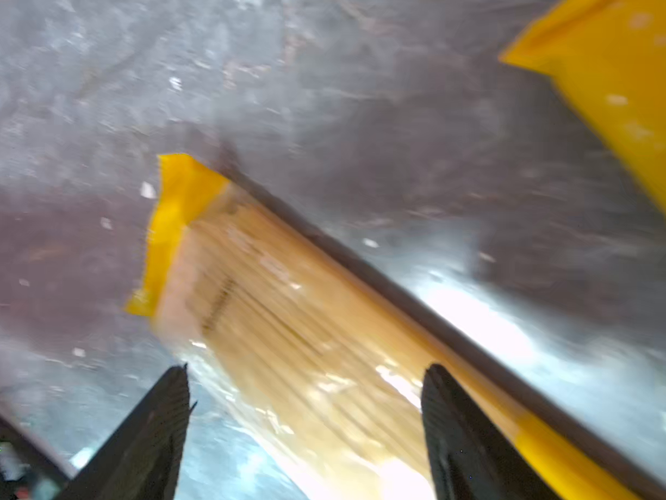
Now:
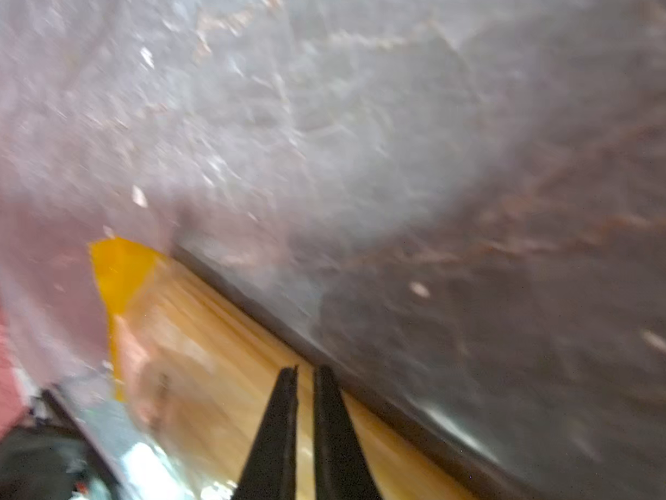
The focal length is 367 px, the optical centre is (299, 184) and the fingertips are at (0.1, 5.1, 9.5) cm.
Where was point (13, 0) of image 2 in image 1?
[27, 17]
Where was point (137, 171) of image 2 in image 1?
[149, 169]
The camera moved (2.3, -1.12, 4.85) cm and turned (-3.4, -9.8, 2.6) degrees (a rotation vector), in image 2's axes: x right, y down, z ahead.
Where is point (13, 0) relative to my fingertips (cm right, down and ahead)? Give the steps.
Same point in image 1: (27, 17)
Lens distortion: small
Without the rotation = (27, 17) rotated by (3.4, 9.8, -2.6) degrees = (102, 19)
Shift in x = 102 - 13 = 89 px
Pixels from centre = 102 - 299 = -197 px
Depth = (focal length * move right - pixels from centre * move ahead) / shift = (367 * 2.3 - (-197) * 4.85) / 89 = (844.1 - (-955.45)) / 89 = 1799.55 / 89 = 20.2 cm
Right of the camera ~ -15.8 cm
Down from the camera ~ -9.4 cm
From the fingertips = (right, down, depth) - fingertips = (-15.8, -9.4, 20.2) - (0.1, 5.1, 9.5) = (-15.9, -14.5, 10.7) cm
If I closed now, would that point be between the fingertips? no
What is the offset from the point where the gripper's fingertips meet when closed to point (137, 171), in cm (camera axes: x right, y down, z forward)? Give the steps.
Same point in image 1: (149, 169)
Lens distortion: small
Without the rotation = (149, 169) rotated by (3.4, 9.8, -2.6) degrees = (217, 154)
Shift in x = 217 - 137 = 80 px
Pixels from centre = 217 - 299 = -82 px
Depth = (focal length * move right - pixels from centre * move ahead) / shift = (367 * 2.3 - (-82) * 4.85) / 80 = (844.1 - (-397.7)) / 80 = 1241.8 / 80 = 15.5 cm
Right of the camera = (x - centre x) * depth / focal length = (137 - 299) * 15.5 / 367 = -6.8 cm
Down from the camera = (y - centre y) * depth / focal length = (171 - 184) * 15.5 / 367 = -0.5 cm
From the fingertips = (right, down, depth) - fingertips = (-6.8, -0.5, 15.5) - (0.1, 5.1, 9.5) = (-6.9, -5.6, 6.0) cm
If I closed now, would that point be between the fingertips? no
